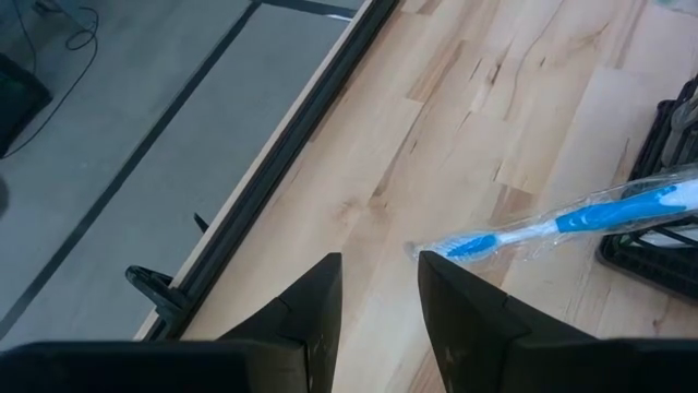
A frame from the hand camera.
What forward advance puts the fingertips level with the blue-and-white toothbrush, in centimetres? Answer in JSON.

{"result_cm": 5.9}

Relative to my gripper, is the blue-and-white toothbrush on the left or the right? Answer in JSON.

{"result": "right"}

